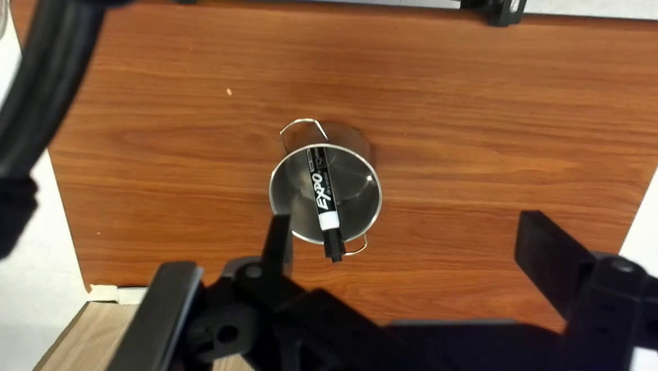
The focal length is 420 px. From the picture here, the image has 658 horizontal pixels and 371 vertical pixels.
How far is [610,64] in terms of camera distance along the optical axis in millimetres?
352

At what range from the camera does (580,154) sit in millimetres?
391

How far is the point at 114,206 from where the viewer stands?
0.454 meters

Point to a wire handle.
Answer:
[359, 251]

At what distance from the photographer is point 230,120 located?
1.307 ft

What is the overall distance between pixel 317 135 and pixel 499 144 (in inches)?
6.86

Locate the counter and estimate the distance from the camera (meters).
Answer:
(481, 117), 0.380 meters

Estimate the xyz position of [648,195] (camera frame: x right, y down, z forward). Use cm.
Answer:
(31.9, 1.0, 41.1)

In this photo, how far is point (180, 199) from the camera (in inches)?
17.46

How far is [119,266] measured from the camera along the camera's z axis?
49.3 cm

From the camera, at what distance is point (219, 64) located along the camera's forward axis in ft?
1.231

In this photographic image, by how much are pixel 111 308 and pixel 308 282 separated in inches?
9.97

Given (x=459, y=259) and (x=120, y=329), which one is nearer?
(x=459, y=259)

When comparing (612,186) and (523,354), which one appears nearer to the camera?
(523,354)

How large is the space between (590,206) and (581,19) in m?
0.183

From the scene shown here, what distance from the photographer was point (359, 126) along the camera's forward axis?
0.393 metres

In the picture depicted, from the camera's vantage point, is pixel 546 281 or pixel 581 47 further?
pixel 581 47

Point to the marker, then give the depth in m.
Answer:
(323, 192), 0.360 m

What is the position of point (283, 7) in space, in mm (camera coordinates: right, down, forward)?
(-39, -151, 352)

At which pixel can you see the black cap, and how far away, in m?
[333,244], 0.349 m

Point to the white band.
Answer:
[328, 220]

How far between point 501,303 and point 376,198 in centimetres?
24.0
